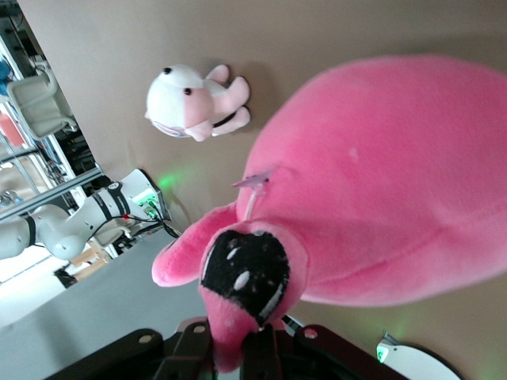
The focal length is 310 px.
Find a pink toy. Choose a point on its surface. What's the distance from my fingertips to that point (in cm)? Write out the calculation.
Where the fingertips would meet: at (235, 302), depth ≈ 16.4 cm
Pink toy: at (187, 106), depth ≈ 46.6 cm
Ahead = object depth - fingertip depth = 46.6 - 16.4 = 30.2 cm
Right of the fingertips ≈ -9.3 cm
Down from the fingertips ≈ -18.9 cm
Total distance = √(ahead² + right² + down²) = √(30.2² + (-9.3)² + (-18.9)²) = 36.8 cm
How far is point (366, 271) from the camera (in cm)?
18.8
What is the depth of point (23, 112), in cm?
211.9
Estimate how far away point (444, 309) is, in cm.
47.7
